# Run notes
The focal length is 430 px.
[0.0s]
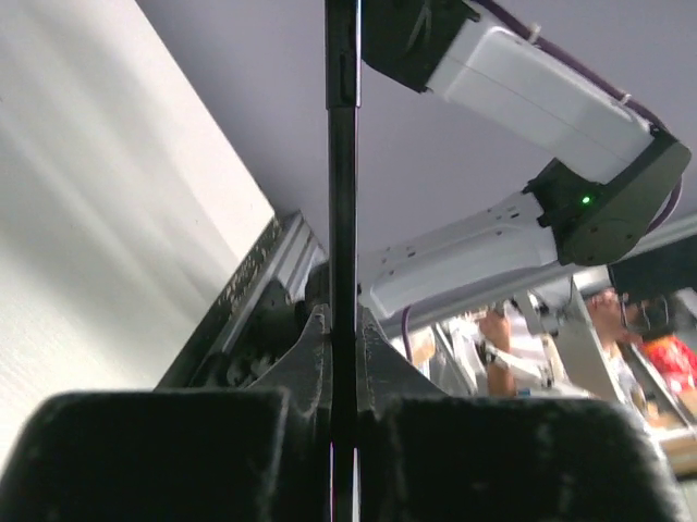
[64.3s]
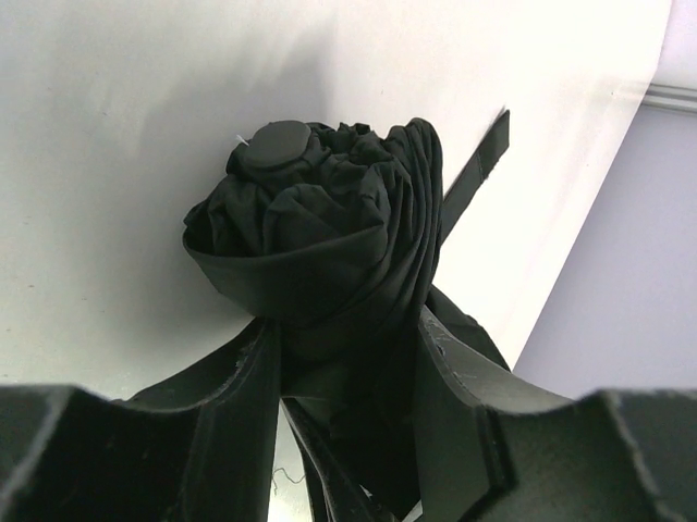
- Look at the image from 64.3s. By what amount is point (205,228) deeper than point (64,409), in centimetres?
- about 7.9 cm
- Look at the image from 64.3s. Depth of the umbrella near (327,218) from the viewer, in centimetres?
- about 10.7 cm
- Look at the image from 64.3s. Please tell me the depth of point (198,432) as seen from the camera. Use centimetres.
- about 6.3 cm
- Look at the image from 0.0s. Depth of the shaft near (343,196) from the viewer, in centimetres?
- about 9.9 cm
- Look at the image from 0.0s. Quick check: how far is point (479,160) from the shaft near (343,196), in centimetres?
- about 65.1 cm
